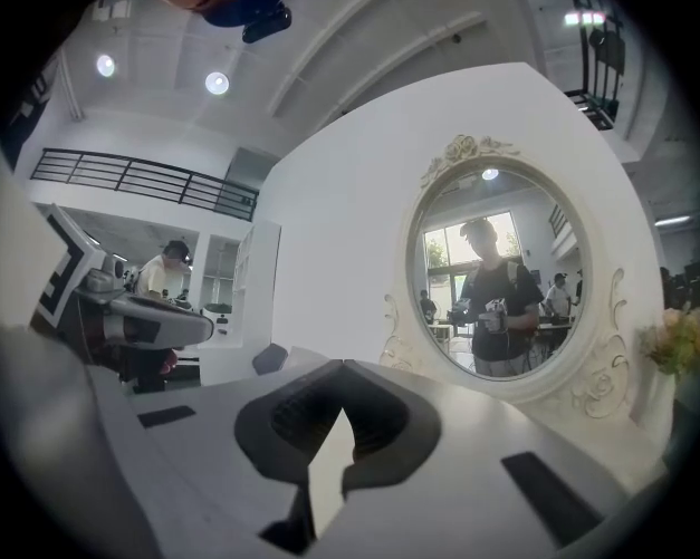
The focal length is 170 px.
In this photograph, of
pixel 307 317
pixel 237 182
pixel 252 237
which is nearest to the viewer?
pixel 307 317

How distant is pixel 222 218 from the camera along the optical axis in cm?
264.9

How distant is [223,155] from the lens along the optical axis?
109.48 inches

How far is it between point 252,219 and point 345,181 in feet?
9.933

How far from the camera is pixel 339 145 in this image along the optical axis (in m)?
0.958

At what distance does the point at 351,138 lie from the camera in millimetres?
872

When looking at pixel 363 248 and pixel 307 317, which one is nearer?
pixel 363 248

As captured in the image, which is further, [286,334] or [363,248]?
[286,334]

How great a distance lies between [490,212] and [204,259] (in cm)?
358.1

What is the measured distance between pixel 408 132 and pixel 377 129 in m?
0.235

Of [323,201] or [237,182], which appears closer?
[323,201]

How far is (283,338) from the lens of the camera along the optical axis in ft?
3.824

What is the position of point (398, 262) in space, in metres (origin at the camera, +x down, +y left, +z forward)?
(-0.051, -0.147, 0.507)

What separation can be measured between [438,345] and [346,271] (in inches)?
18.32

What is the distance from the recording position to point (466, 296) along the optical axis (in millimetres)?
394

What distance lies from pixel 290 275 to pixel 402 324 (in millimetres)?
935

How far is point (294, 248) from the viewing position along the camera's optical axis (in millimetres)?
1203

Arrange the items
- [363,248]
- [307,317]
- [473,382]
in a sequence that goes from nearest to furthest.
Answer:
1. [473,382]
2. [363,248]
3. [307,317]

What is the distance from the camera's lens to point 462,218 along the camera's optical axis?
1.369 ft

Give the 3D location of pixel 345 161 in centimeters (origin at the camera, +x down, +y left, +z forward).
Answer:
(-69.7, 2.4, 87.3)

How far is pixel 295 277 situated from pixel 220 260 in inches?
132.22

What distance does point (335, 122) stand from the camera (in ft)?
3.633

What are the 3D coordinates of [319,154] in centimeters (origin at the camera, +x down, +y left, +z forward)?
(-101.8, 24.2, 117.5)
